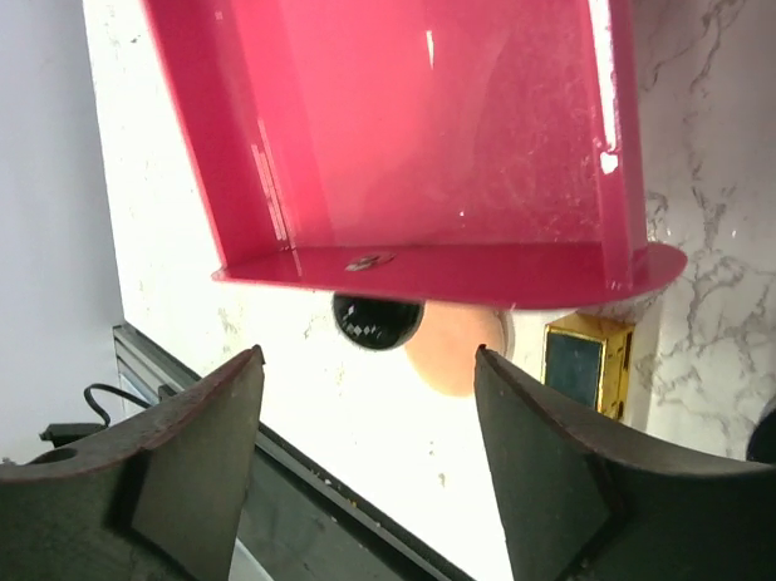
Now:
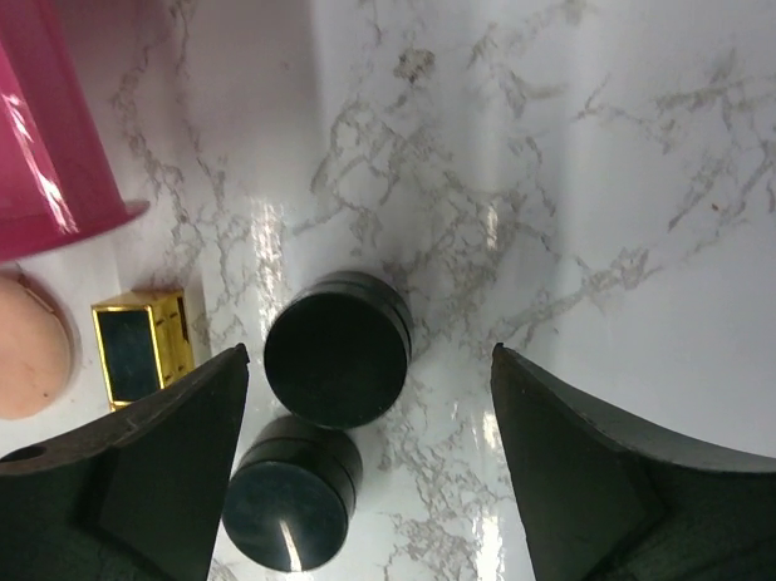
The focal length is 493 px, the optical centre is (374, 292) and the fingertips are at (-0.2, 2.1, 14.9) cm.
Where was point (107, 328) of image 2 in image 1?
[555, 348]
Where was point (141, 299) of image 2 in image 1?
[589, 326]
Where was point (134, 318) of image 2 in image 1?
[587, 347]
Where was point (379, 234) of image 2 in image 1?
out of view
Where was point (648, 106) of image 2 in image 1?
out of view
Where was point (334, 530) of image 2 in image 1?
out of view
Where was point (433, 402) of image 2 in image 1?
out of view
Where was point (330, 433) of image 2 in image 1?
out of view
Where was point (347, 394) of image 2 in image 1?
out of view
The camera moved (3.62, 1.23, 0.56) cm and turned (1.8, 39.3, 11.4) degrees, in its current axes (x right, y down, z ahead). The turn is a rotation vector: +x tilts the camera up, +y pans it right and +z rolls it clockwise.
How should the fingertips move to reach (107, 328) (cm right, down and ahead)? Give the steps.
Match in image 1: (555, 348)
Lens distortion: small
With the camera's turn undone = (555, 348) rotated by (-1.8, -39.3, -11.4) degrees = (215, 361)
Shift in x = 215 − 107 = 108 px
Pixels from centre = 215 − 374 = -159 px
Depth = (focal length × move right − pixels from centre × move ahead) ÷ shift = (493 × 3.62 − (-159) × 0.56) ÷ 108 = (1784.66 − (-89.04)) ÷ 108 = 1873.7 ÷ 108 = 17.3 cm
Right of the camera = (x − centre x) × depth ÷ focal length = (107 − 374) × 17.3 ÷ 493 = -9.4 cm
Down from the camera = (y − centre y) × depth ÷ focal length = (328 − 292) × 17.3 ÷ 493 = 1.3 cm
Offset = (right, down, depth) − fingertips = (-9.4, 1.3, 17.3) − (-0.2, 2.1, 14.9) = (-9.2, -0.8, 2.4) cm
Between the fingers? no
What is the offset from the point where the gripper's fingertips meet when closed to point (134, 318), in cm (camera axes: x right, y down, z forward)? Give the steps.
Match in image 1: (587, 347)
Lens distortion: small
With the camera's turn undone = (587, 347) rotated by (-1.8, -39.3, -11.4) degrees = (244, 353)
Shift in x = 244 − 134 = 110 px
Pixels from centre = 244 − 374 = -130 px
Depth = (focal length × move right − pixels from centre × move ahead) ÷ shift = (493 × 3.62 − (-130) × 0.56) ÷ 110 = (1784.66 − (-72.8)) ÷ 110 = 1857.46 ÷ 110 = 16.9 cm
Right of the camera = (x − centre x) × depth ÷ focal length = (134 − 374) × 16.9 ÷ 493 = -8.2 cm
Down from the camera = (y − centre y) × depth ÷ focal length = (318 − 292) × 16.9 ÷ 493 = 0.9 cm
Offset = (right, down, depth) − fingertips = (-8.2, 0.9, 16.9) − (-0.2, 2.1, 14.9) = (-8.0, -1.2, 2.0) cm
Between the fingers? no
